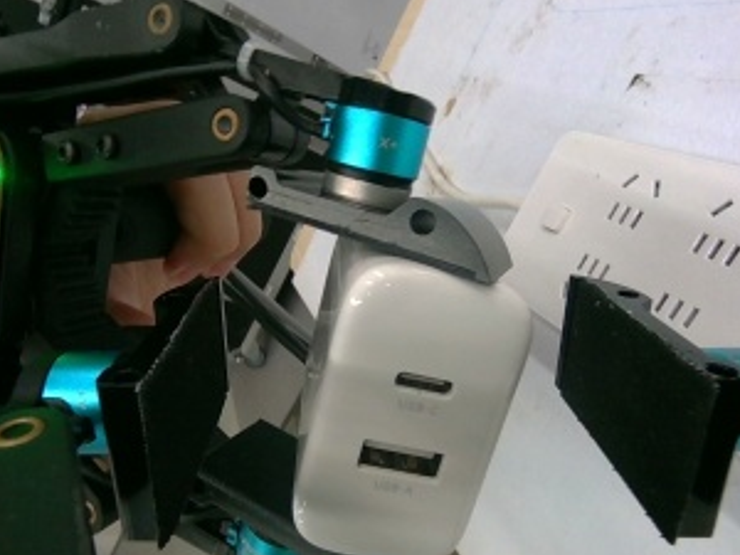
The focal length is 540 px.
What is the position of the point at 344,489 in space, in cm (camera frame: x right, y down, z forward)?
(-0.5, 4.3, 10.7)

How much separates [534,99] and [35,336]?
0.320 m

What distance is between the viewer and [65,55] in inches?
4.18

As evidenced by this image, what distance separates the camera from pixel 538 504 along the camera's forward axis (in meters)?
0.253

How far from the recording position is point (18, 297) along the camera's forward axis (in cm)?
11.6

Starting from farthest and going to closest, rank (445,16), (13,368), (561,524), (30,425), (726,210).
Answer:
(445,16), (561,524), (726,210), (13,368), (30,425)

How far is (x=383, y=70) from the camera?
1.856 ft

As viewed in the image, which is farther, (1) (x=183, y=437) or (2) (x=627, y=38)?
(2) (x=627, y=38)

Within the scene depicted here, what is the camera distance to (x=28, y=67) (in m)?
0.108

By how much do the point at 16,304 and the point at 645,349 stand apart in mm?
126

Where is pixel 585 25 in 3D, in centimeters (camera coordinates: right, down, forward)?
(13.0, -15.2, 33.2)

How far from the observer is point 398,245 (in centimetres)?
10.3

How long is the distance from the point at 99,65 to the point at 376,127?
2.31 inches

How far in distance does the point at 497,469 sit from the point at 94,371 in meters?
0.246

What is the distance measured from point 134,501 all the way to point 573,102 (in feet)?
1.050

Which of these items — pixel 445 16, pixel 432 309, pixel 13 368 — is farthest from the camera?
pixel 445 16

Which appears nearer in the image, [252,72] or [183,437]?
[183,437]

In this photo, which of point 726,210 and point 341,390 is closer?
point 341,390

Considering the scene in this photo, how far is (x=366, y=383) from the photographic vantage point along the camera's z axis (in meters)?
0.103

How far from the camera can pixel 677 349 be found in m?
0.076

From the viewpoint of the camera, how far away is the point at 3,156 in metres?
0.107

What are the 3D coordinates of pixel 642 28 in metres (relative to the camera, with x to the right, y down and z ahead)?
(0.145, -0.133, 0.295)

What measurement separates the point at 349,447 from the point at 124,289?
9.0 centimetres
